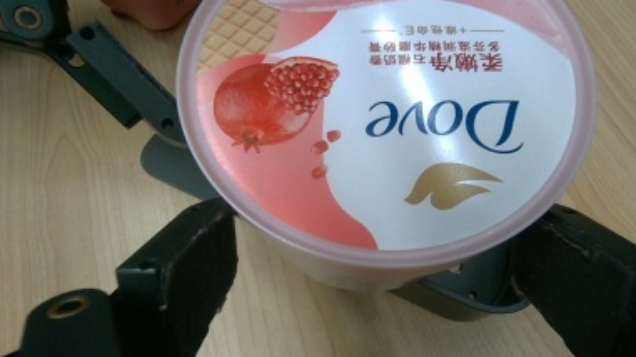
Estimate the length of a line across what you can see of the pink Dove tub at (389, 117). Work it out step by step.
Actual span ≈ 7.5 cm
Edge pixels: (191, 146), (588, 143)
Apparent span = √((588 − 191)² + (146 − 143)²) = 397 px
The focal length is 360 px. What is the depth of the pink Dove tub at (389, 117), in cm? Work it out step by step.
Depth = focal length × actual span / apparent span = 360 × 7.5 / 397 = 6.8 cm
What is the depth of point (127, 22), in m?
0.257
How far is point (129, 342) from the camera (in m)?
0.061
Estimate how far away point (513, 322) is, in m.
0.187
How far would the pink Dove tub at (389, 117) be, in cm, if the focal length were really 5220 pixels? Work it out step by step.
Depth = focal length × actual span / apparent span = 5220 × 7.5 / 397 = 98.6 cm
